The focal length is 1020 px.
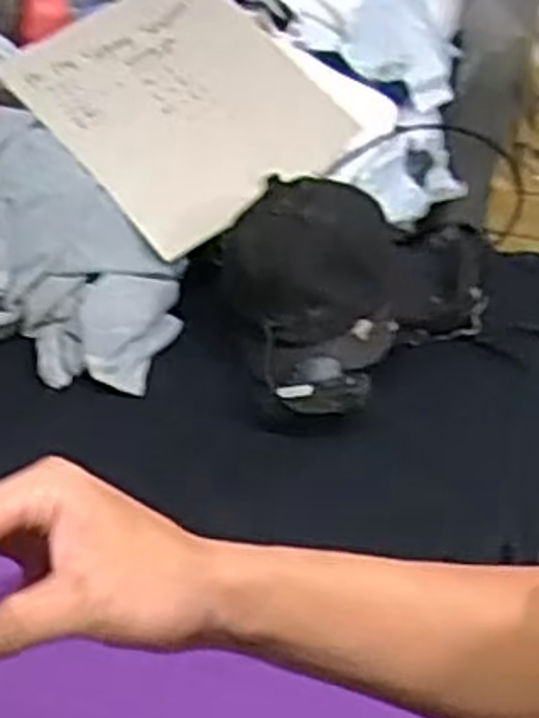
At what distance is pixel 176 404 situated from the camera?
98.7cm

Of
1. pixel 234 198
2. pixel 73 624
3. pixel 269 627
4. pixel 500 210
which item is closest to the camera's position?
pixel 73 624

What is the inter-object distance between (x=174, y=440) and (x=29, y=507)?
1.918 feet

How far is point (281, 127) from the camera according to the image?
114.1 cm

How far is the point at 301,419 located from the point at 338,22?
59.5 cm

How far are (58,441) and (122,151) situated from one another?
1.054 ft

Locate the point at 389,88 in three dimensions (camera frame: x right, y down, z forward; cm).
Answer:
(14.2, -32.2, 125.1)

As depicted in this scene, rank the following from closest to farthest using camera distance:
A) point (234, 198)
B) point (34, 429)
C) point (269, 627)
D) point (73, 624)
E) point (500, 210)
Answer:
point (73, 624) < point (269, 627) < point (34, 429) < point (234, 198) < point (500, 210)

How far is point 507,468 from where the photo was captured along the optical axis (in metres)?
1.070

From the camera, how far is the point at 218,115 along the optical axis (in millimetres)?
1133

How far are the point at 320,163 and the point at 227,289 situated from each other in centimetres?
21.3

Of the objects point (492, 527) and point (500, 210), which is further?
point (500, 210)

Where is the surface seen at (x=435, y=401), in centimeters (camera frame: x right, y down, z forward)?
(16.5, 4.3, 104.6)

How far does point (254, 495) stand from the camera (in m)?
1.019

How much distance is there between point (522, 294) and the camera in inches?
43.08

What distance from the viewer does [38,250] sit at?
1016 millimetres

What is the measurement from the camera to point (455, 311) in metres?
1.040

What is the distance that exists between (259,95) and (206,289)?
23.8 centimetres

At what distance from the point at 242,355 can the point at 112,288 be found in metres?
0.150

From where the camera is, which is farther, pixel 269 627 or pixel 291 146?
pixel 291 146

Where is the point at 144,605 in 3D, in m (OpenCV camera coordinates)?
(-0.049, 0.096, 0.392)

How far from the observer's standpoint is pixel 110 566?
39.5 centimetres

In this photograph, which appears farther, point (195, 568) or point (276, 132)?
point (276, 132)
